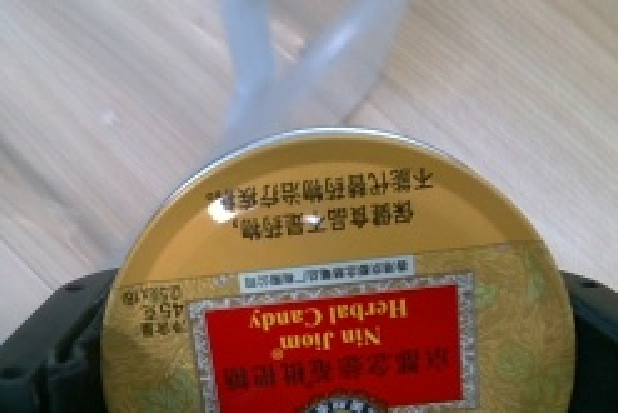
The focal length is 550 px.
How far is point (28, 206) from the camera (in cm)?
22.6
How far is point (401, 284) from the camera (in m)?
0.07
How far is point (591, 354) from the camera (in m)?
0.08
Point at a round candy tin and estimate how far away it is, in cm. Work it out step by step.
Location: (339, 344)
Endpoints: (103, 344), (571, 344)
Apparent span = 571 − 103 = 468 px
Real span ≈ 6.5 cm
Depth = focal length × real span / apparent span = 550 × 6.5 / 468 = 7.6 cm
